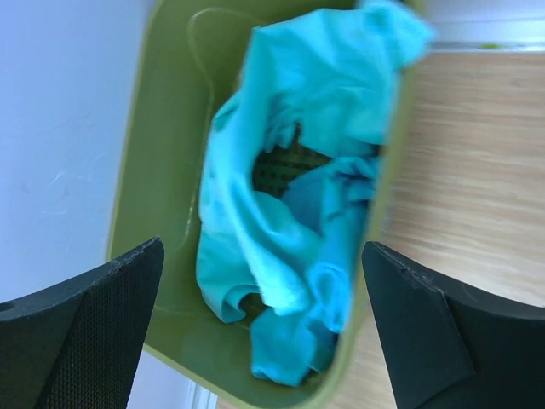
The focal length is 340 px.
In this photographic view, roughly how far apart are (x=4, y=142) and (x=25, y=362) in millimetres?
268

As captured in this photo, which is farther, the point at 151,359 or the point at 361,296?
the point at 151,359

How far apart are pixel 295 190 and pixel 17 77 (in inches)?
11.04

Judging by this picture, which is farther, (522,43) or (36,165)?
(522,43)

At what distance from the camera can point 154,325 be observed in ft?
1.211

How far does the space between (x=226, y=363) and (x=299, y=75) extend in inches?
11.88

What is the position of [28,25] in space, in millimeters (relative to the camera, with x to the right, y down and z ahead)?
(-191, -141, 259)

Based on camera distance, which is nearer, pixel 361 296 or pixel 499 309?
pixel 499 309

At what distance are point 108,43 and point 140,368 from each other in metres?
0.393

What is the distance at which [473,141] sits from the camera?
35.1 centimetres

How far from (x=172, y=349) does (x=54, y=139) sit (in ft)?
0.747

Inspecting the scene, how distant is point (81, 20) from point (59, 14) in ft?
0.063

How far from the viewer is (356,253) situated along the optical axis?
247 mm

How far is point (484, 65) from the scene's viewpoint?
34.9 cm

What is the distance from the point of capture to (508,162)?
13.27 inches

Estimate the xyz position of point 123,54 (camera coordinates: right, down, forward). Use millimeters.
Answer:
(-151, -154, 335)

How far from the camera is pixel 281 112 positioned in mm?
390

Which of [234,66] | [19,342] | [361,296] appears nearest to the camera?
[19,342]

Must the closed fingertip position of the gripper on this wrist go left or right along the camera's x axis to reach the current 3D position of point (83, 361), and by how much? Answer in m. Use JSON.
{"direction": "left", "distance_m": 0.045}

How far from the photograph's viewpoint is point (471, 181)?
35.1 cm

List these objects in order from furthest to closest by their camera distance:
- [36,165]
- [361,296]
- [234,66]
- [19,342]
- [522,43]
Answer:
[234,66] → [522,43] → [36,165] → [361,296] → [19,342]

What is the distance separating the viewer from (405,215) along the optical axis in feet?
1.241

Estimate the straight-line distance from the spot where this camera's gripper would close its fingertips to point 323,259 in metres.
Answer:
0.106

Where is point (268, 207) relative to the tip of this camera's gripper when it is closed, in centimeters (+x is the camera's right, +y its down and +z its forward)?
(-0.1, -1.7, 16.3)

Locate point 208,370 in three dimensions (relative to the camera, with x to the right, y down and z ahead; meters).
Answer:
(-0.060, 0.152, 0.308)

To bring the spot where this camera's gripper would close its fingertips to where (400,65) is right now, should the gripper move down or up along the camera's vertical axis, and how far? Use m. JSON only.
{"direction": "up", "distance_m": 0.110}

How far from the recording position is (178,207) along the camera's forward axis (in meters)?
0.427
